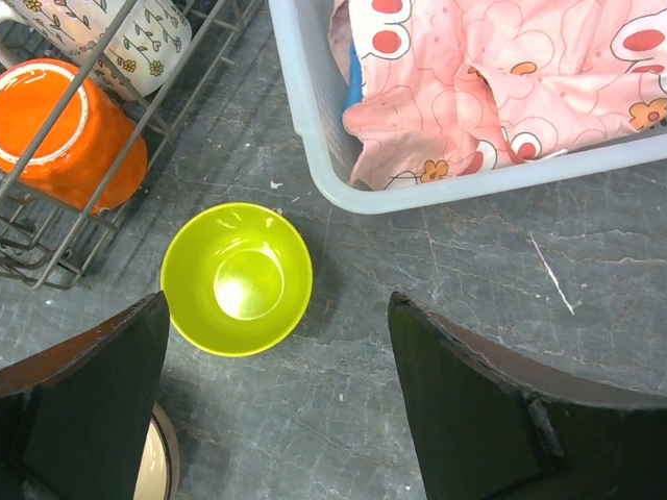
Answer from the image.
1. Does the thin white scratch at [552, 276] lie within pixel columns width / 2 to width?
yes
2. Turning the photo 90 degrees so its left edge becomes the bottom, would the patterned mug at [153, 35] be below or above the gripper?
below
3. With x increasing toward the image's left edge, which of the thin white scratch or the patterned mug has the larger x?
the patterned mug
